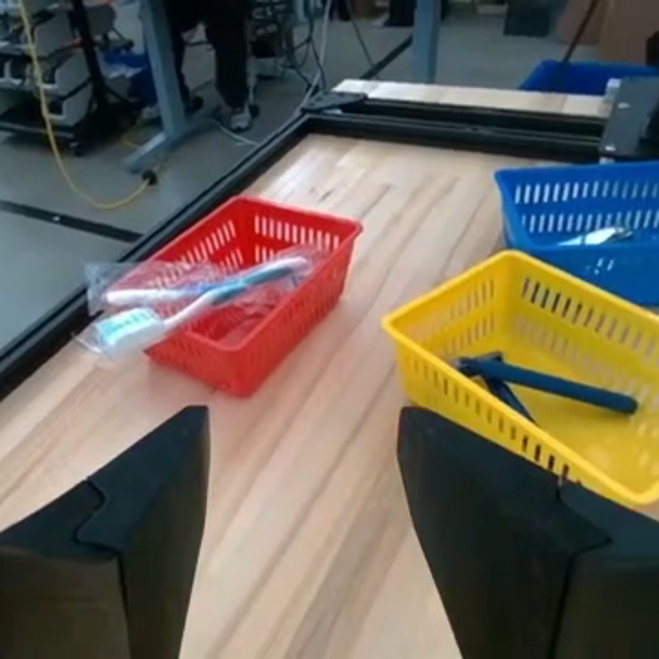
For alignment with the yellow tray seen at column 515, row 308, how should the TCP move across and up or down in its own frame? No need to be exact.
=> Right 155 mm / down 57 mm.
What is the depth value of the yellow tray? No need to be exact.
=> 374 mm.
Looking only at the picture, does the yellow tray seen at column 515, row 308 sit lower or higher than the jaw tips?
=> Higher.
